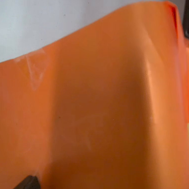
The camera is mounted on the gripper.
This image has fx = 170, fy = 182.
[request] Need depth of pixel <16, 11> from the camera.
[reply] 253 mm.
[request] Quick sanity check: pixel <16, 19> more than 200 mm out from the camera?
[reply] Yes.
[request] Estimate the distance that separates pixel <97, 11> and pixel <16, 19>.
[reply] 144 mm.
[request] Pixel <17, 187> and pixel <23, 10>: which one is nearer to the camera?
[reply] Pixel <17, 187>.
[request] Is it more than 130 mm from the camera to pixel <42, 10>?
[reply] Yes.
